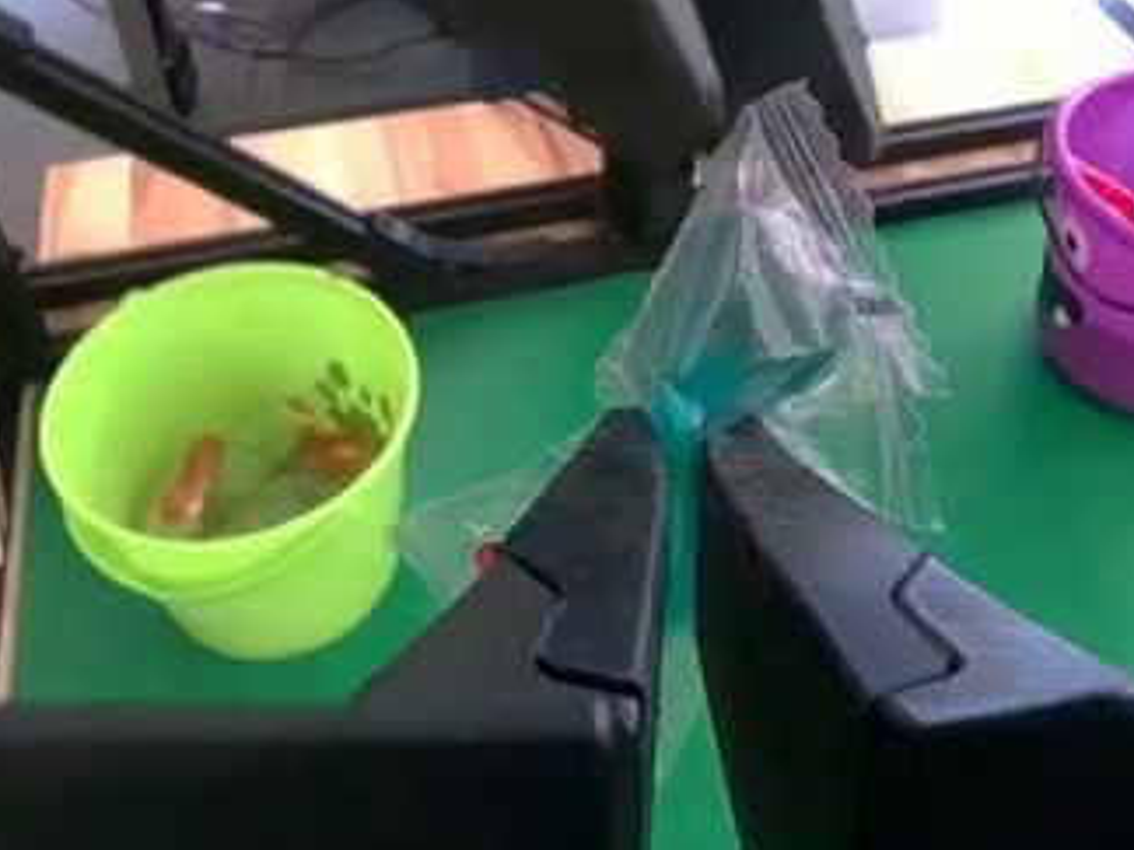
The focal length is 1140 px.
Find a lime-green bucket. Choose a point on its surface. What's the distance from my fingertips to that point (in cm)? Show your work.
Where the fingertips would meet: pixel (701, 477), depth ≈ 10.9 cm
Lime-green bucket: pixel (250, 337), depth ≈ 51.4 cm
Forward = object depth − fingertip depth = 51.4 − 10.9 = 40.5 cm
Right of the fingertips ≈ -16.4 cm
Down from the fingertips ≈ 0.6 cm
Distance = √(forward² + right² + down²) = √(40.5² + (-16.4)² + 0.6²) = 43.7 cm
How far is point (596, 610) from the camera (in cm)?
6.8
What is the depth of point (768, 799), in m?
0.077
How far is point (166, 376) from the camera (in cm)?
50.2
